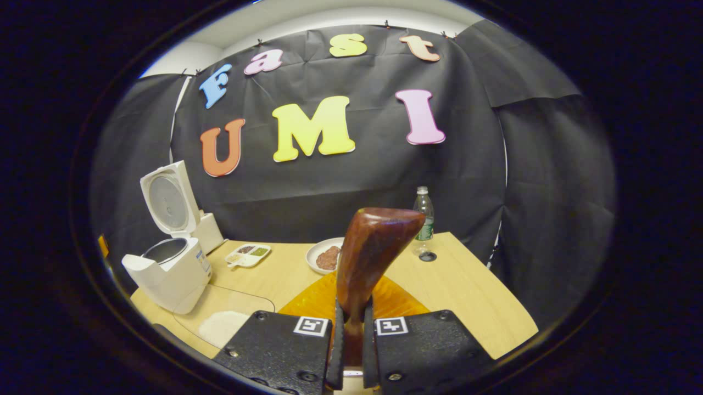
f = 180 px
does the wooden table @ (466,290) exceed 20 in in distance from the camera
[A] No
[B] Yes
A
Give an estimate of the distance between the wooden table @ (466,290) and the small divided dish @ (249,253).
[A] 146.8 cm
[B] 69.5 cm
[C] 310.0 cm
B
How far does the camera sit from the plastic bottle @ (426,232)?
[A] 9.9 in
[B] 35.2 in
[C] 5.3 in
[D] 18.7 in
D
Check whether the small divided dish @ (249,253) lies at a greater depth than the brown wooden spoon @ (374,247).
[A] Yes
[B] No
A
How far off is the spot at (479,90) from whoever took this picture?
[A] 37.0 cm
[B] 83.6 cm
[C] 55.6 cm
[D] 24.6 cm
C
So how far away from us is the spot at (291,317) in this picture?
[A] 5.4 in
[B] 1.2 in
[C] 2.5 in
C
